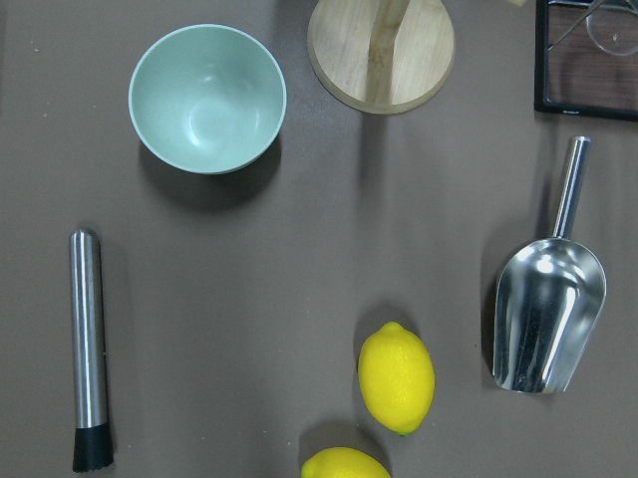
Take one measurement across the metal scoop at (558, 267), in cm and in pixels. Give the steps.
True size ≈ 8.3 cm
Opposite edges: (518, 252), (605, 286)
Size in the image = √((605 − 518)² + (286 − 252)²) = 93 px
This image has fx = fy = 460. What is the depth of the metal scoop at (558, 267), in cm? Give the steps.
Distance = focal length × true size ÷ size in the image = 460 × 8.3 ÷ 93 = 41.1 cm
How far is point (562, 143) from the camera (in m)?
0.47
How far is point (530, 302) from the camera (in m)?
0.42
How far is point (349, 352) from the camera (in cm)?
43.2
